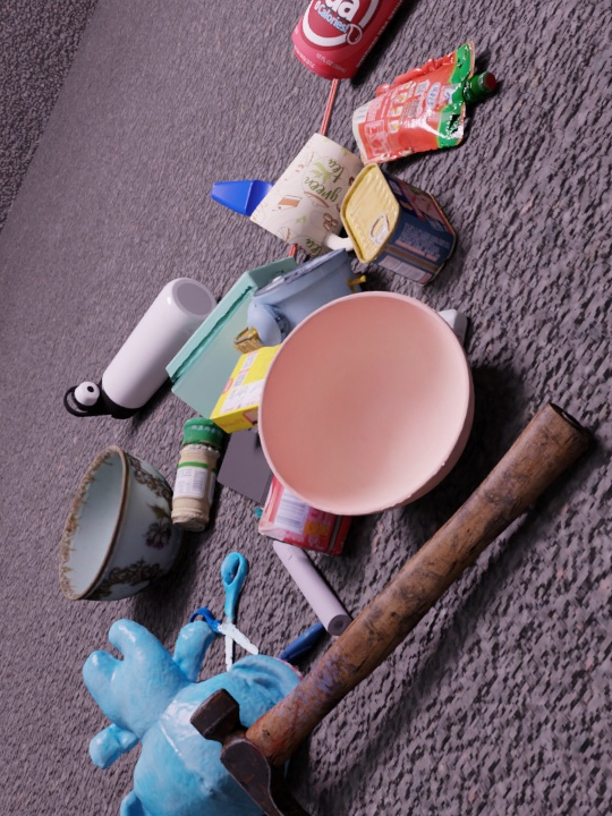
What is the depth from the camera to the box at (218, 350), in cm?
100.9
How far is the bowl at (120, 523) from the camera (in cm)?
106.3
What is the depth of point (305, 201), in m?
0.902
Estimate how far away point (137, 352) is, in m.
1.192
